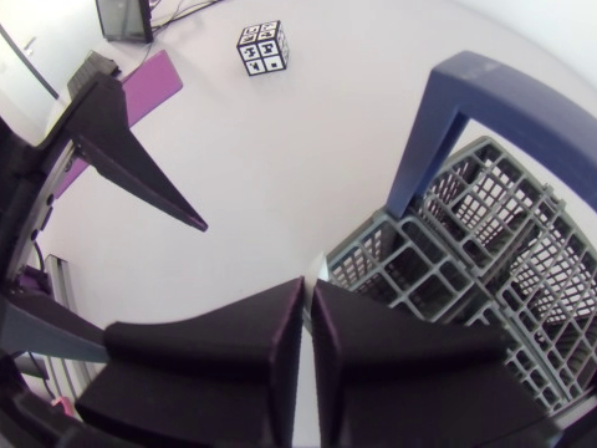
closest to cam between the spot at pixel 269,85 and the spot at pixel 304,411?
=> The spot at pixel 304,411
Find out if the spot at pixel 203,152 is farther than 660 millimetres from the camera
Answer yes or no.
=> No
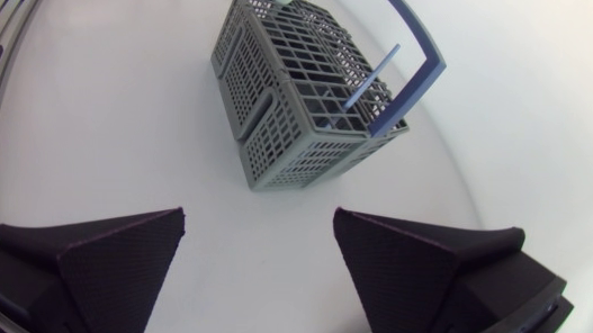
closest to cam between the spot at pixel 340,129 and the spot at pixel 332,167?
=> The spot at pixel 340,129
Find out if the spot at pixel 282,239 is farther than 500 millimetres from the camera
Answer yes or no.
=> No
